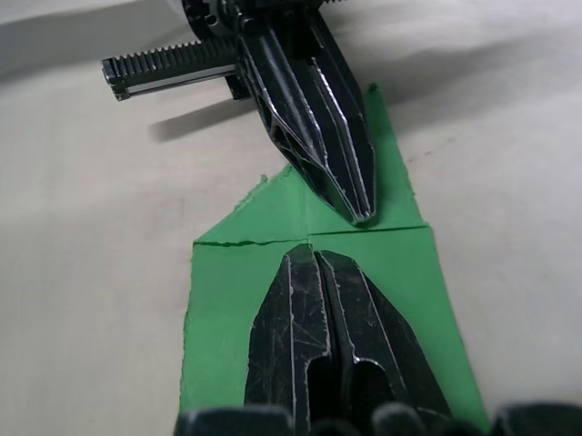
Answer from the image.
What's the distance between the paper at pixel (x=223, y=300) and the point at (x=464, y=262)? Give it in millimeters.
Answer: About 72 millimeters.
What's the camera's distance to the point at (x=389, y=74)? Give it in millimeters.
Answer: The point at (x=389, y=74) sits about 148 millimeters away.
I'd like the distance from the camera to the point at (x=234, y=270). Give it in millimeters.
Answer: Roughly 109 millimeters from the viewpoint.
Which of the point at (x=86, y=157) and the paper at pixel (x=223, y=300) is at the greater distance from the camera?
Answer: My answer is the point at (x=86, y=157).
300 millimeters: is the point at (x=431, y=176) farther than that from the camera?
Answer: no
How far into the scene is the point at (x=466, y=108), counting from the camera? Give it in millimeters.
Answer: Its depth is about 137 millimeters.
